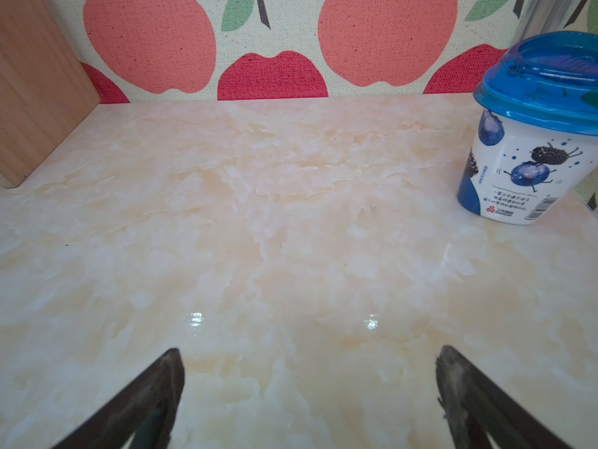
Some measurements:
Using depth, how far is the spot at x=270, y=219 from the blue-lidded yogurt cup at pixel x=538, y=150? around 0.204 meters
Using depth, how far is the spot at x=78, y=441 from the spot at x=172, y=141? around 0.325 meters
Using depth, how far is the spot at x=145, y=178 from the spot at x=155, y=391? around 0.261 meters
Using depth, how far is the spot at x=334, y=429 from the spot at x=13, y=64? around 0.457 meters
How far is the blue-lidded yogurt cup at pixel x=538, y=150 from where the picture was taken? around 0.167 meters
Please report the distance between the lens and the spot at x=155, y=391. around 0.081 meters
When you look at this picture and think about how far things are from the camera, which would you say is nearer, the spot at x=145, y=178 or the spot at x=78, y=441? the spot at x=78, y=441
How far from the camera would you say the spot at x=334, y=429 is? around 0.144 meters
